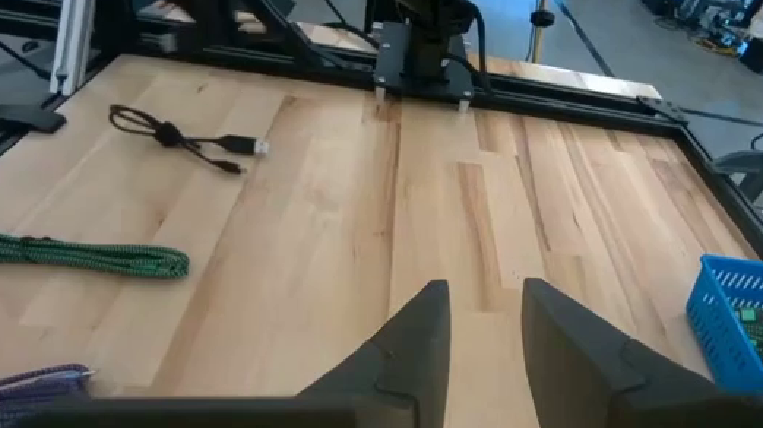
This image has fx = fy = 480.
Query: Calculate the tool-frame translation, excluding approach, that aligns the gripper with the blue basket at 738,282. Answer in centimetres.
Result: Right 23.7 centimetres, down 13.4 centimetres
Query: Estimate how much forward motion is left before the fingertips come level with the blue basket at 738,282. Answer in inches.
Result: 10.2 inches
